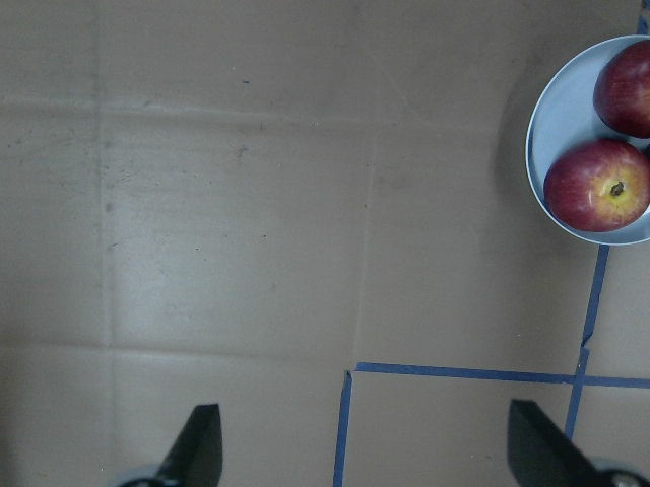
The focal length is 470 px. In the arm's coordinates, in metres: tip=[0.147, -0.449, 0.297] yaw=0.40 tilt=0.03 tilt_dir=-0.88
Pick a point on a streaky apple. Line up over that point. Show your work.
Streaky apple: pixel (596, 187)
Where the gripper would land: (339, 264)
Gap right in the picture ≈ 0.205 m
Gap up in the picture ≈ 0.071 m
Picture right, in the arm's axes = (cos(yaw), sin(yaw)) = (cos(0.40), sin(0.40)) = (0.921, 0.389)
Picture up, in the arm's axes = (-sin(yaw), cos(yaw)) = (-0.389, 0.921)
Move = gap right · picture right + gap up · picture up = 0.205 · (0.921, 0.389) + 0.071 · (-0.389, 0.921) = (0.161, 0.145) m
Goal = tip + move = (0.147, -0.449) + (0.161, 0.145) = (0.308, -0.304) m
Distance to move = √(0.161² + 0.145²) = 0.217 m
Lined up to begin with (within 0.02 m)? 0.217 ≥ 0.02, so no
